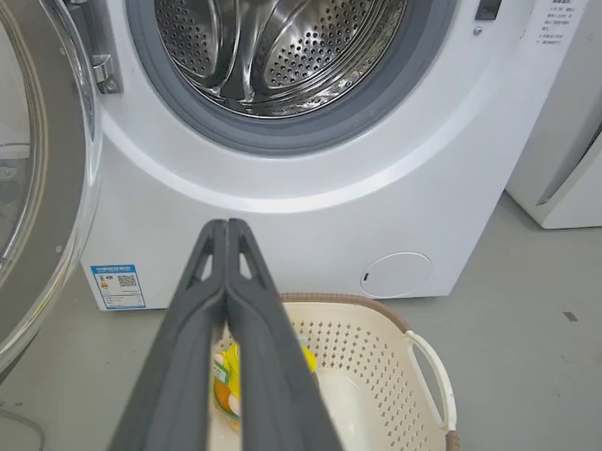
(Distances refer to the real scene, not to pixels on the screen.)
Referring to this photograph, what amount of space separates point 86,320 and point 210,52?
1.887 ft

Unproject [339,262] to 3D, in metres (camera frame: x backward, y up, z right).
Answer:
(-0.611, -0.059, 0.056)

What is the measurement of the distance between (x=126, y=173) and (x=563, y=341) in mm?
745

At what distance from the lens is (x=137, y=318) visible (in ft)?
2.112

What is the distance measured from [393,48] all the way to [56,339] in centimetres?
68.5

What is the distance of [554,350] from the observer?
682 millimetres

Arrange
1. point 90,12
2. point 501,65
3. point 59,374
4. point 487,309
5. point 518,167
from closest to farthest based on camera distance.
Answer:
point 90,12 < point 501,65 < point 59,374 < point 487,309 < point 518,167

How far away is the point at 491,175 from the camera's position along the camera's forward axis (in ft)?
1.787

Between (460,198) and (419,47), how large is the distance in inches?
8.80

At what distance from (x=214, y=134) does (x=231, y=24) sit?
381mm

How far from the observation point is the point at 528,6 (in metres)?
0.413

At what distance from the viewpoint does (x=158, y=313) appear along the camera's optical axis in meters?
0.656

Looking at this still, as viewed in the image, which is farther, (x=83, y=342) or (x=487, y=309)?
(x=487, y=309)

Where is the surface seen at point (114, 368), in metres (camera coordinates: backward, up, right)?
(-0.571, -0.232, -0.297)

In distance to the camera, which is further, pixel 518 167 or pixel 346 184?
pixel 518 167

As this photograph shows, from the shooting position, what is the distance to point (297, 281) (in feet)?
2.051

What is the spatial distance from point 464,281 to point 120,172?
2.151 ft

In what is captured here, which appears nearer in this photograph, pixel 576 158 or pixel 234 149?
pixel 234 149

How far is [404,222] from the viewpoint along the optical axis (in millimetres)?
577

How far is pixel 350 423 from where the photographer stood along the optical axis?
54.5 centimetres

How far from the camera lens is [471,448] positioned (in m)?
0.549

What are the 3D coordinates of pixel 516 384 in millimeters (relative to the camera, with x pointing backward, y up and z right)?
(-629, -240, 320)

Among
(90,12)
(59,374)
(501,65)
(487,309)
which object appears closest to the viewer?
(90,12)
